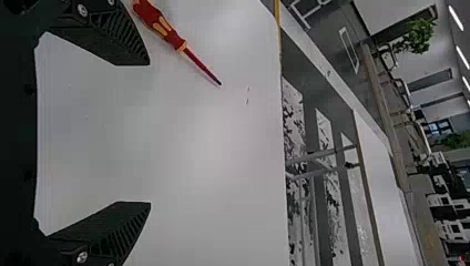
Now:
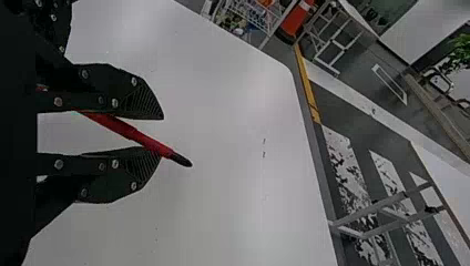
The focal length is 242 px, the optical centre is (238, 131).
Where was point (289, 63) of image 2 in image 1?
[269, 5]
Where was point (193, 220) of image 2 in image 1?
[193, 148]
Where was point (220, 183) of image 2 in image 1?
[213, 121]
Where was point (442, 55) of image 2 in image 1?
[399, 34]
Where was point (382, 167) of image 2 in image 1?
[322, 125]
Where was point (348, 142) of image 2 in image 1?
[300, 97]
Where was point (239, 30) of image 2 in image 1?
out of view
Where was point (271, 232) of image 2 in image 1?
[246, 165]
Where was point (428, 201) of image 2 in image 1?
[348, 158]
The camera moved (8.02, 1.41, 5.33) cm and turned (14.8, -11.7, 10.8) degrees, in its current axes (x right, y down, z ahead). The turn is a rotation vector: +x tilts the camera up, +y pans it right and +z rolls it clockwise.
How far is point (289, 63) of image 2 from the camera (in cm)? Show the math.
Match in image 1: (269, 5)
Lens distortion: small
With the camera's turn undone = (269, 5) rotated by (-14.8, 11.7, -10.8) degrees = (298, 66)
Shift in x = 298 - 289 = 9 px, too small to triangulate
Estimated depth ≈ 290.1 cm
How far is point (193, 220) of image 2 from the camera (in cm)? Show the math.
Match in image 1: (193, 148)
Lens distortion: small
With the camera's turn undone = (193, 148) rotated by (-14.8, 11.7, -10.8) degrees = (252, 216)
Shift in x = 252 - 193 = 59 px
Pixels from centre = 252 - 238 = 14 px
Depth = (focal length × move right - pixels from centre × move ahead) / shift = (242 × 8.02 - 14 × 5.33) / 59 = (1940.84 - 74.62) / 59 = 1866.22 / 59 = 31.6 cm
